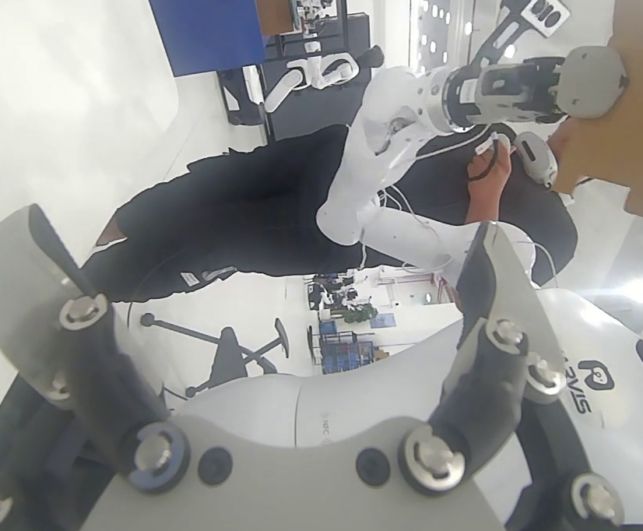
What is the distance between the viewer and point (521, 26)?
35.6 cm

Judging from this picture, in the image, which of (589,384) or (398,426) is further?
(589,384)

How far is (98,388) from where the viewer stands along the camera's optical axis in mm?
71

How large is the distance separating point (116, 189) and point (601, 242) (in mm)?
5592

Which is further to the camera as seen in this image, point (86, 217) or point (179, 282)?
point (179, 282)

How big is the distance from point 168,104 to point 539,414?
2.110ft

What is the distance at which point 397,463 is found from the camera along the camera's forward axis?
0.065m

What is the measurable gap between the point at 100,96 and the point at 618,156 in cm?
51.4

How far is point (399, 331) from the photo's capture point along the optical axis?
629.7 centimetres

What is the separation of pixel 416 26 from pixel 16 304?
798.2cm

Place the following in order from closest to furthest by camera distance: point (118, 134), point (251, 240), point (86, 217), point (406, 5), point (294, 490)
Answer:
point (294, 490)
point (86, 217)
point (118, 134)
point (251, 240)
point (406, 5)

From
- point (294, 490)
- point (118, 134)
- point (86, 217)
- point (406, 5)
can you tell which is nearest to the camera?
point (294, 490)

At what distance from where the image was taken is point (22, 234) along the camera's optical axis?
82 mm

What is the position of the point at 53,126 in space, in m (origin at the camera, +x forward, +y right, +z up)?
(0.319, -0.255, 0.129)

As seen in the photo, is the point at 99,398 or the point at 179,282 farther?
the point at 179,282

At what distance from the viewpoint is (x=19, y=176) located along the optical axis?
28.1 cm

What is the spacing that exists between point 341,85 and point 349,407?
3.565 metres

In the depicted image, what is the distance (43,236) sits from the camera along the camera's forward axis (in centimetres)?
8.5

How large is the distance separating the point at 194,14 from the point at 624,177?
72.1cm

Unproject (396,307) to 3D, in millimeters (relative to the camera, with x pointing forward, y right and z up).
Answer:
(6474, 1249, -691)

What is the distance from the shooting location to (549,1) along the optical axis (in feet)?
1.109

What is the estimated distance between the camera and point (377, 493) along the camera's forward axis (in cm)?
6.1

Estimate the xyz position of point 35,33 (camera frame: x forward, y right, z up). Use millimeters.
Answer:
(291, -264, 210)
